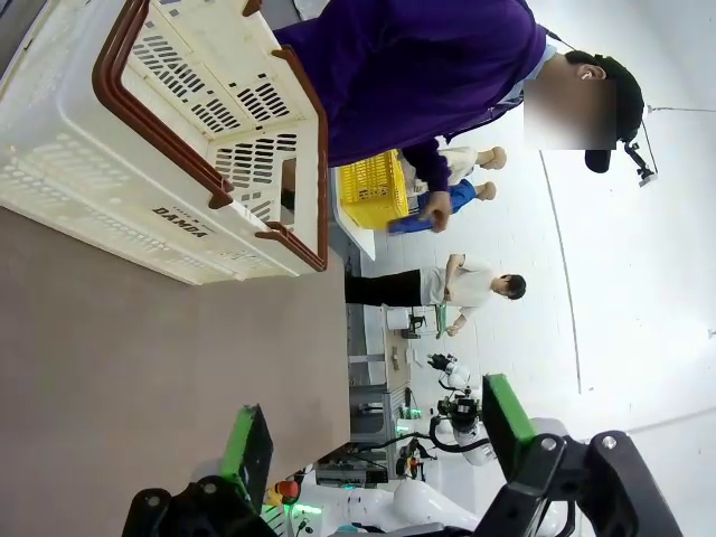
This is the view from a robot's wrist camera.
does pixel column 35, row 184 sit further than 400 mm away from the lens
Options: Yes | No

No

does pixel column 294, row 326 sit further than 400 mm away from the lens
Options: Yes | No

Yes

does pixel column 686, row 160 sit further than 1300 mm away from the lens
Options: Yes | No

Yes

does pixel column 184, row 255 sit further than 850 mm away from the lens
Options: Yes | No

No

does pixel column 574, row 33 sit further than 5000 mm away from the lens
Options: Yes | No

No

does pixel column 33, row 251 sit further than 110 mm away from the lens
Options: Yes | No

Yes

